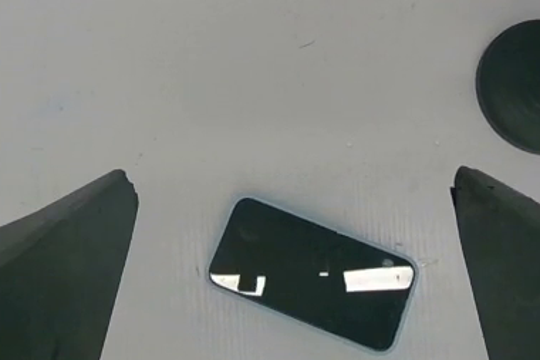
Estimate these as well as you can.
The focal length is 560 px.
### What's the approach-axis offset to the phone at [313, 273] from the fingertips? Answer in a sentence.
To be level with the phone at [313, 273], the gripper must still advance 88 millimeters.

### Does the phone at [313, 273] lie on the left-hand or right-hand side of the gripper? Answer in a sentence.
To line up with the phone at [313, 273], the gripper must shift right.

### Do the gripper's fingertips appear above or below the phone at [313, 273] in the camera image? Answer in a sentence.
In the camera image, the gripper's fingertips are above the phone at [313, 273].

